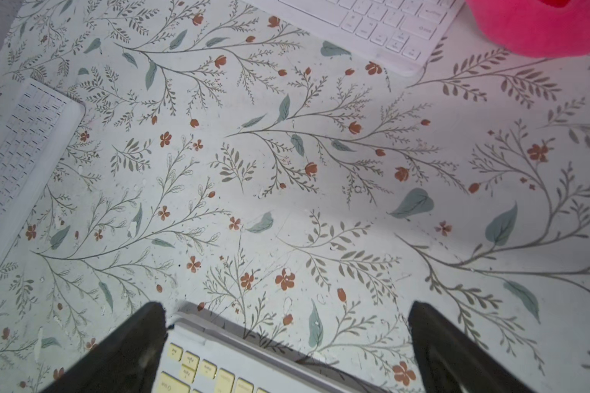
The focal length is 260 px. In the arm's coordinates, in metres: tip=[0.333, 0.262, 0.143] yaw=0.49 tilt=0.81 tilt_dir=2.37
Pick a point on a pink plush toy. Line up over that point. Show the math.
Pink plush toy: at (552, 1)
Spot straight below the gripper: (335, 287)
Gap right in the image ≈ 0.156 m
Gap up in the image ≈ 0.172 m
Image right, in the arm's axes = (cos(yaw), sin(yaw)) = (cos(0.49), sin(0.49)) = (0.882, 0.471)
Image up, in the arm's axes = (-sin(yaw), cos(yaw)) = (-0.471, 0.882)
Move = gap right × image right + gap up × image up = 0.156 × (0.882, 0.471) + 0.172 × (-0.471, 0.882) = (0.057, 0.225) m
Target = tip + move = (0.333, 0.262) + (0.057, 0.225) = (0.390, 0.487) m
Distance to move = √(0.057² + 0.225²) = 0.232 m
Already lined up (within 0.02 m)? 0.232 ≥ 0.02, so no
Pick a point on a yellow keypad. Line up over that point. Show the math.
Yellow keypad: at (226, 379)
Spot straight below the gripper: (335, 287)
Gap right in the image ≈ -0.089 m
Gap up in the image ≈ -0.068 m
Image right, in the arm's axes = (cos(yaw), sin(yaw)) = (cos(0.49), sin(0.49)) = (0.882, 0.471)
Image up, in the arm's axes = (-sin(yaw), cos(yaw)) = (-0.471, 0.882)
Move = gap right × image right + gap up × image up = -0.089 × (0.882, 0.471) + (-0.068) × (-0.471, 0.882) = (-0.046, -0.102) m
Target = tip + move = (0.333, 0.262) + (-0.046, -0.102) = (0.287, 0.160) m
Distance to move = √((-0.046)² + (-0.102)²) = 0.112 m
Already lined up (within 0.02 m)? 0.112 ≥ 0.02, so no
